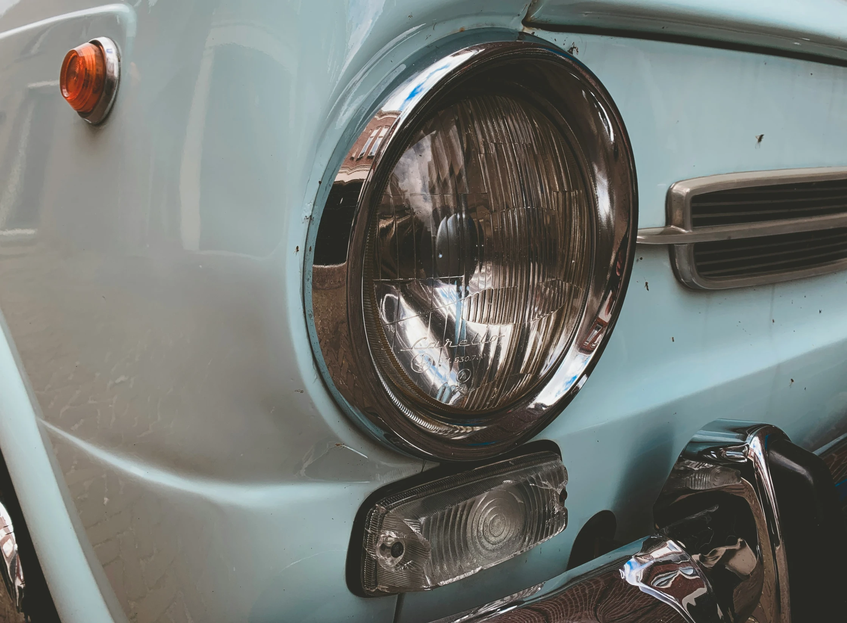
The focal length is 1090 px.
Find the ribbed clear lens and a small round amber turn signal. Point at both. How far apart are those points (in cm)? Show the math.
Ribbed clear lens: pixel (479, 255), depth ≈ 59.5 cm
Small round amber turn signal: pixel (91, 78), depth ≈ 58.0 cm
Gap across the image ≈ 22.8 cm
Depth gap = 59.5 − 58.0 = 1.5 cm
Distance = √(gap across the image² + depth gap²) = √(22.8² + 1.5²) = 22.8 cm
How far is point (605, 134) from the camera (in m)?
0.62
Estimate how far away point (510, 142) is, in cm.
60.4
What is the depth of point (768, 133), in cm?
78.2
